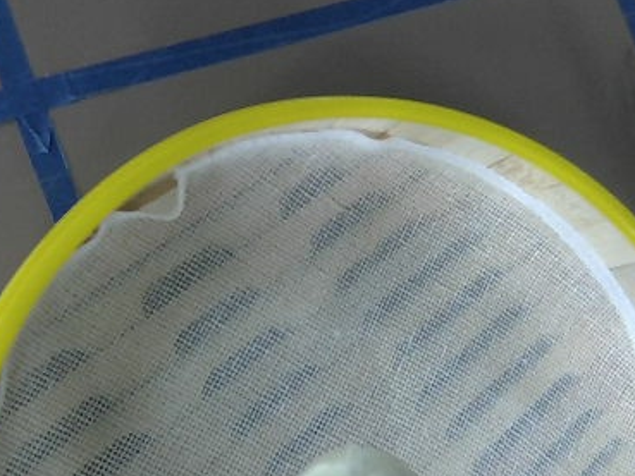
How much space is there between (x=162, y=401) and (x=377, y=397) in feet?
0.22

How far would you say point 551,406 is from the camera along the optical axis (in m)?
0.26

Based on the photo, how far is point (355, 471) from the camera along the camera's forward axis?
0.15m

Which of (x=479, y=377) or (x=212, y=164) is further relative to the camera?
(x=479, y=377)

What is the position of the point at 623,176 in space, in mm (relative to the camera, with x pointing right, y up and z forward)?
(120, 24, 314)

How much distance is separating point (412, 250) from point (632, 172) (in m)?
0.12

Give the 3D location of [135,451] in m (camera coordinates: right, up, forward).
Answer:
(-0.051, -0.060, 0.222)

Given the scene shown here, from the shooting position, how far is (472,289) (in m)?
0.26

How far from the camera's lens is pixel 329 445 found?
0.788 feet

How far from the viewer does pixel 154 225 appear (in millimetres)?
225

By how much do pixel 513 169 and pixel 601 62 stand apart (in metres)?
0.11

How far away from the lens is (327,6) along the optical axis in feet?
0.93

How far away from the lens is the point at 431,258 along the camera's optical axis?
25.7cm

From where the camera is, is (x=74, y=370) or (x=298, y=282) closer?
(x=74, y=370)

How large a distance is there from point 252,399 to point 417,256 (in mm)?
70

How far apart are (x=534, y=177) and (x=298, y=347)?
89mm

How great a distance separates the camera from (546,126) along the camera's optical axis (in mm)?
307

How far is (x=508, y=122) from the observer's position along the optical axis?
30.1cm

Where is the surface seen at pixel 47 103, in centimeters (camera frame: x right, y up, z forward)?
(-8.2, 4.1, 24.4)

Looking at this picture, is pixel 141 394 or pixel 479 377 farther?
pixel 479 377

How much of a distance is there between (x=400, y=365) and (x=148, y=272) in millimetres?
85
